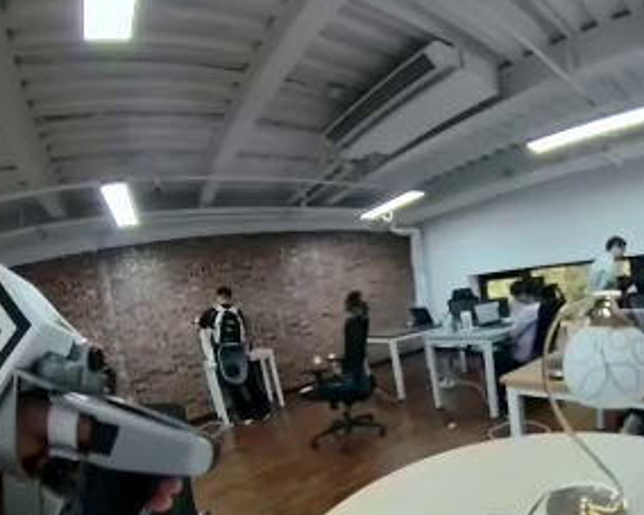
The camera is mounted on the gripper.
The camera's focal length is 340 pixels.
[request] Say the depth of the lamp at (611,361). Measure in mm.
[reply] About 288 mm.
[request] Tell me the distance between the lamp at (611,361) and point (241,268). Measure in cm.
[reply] Looks like 517.3 cm.
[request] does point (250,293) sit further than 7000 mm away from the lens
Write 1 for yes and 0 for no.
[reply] 0
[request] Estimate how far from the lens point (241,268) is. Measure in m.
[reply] 5.254 m.
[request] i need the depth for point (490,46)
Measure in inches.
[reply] The depth is 91.1 in.
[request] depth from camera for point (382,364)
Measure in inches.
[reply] Roughly 212.0 in from the viewpoint.
